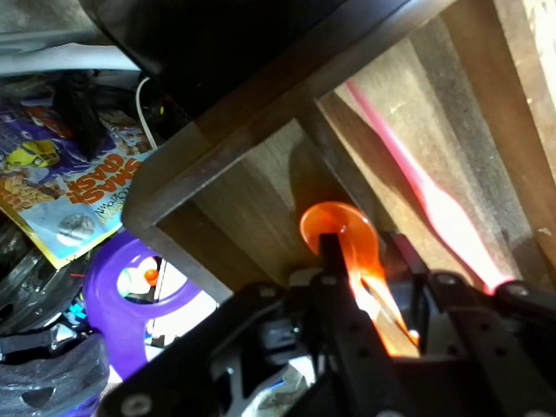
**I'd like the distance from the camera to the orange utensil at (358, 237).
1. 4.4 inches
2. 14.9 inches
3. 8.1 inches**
3

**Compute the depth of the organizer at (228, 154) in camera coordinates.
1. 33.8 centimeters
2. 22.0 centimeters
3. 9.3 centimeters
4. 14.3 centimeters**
4

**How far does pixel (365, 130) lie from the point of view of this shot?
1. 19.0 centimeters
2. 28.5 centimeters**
1

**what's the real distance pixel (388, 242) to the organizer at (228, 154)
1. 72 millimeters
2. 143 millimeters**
1

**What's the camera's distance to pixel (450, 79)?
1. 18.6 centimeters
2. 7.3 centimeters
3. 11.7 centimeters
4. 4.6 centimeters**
1

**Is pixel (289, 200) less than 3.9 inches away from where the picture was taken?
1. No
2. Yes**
1

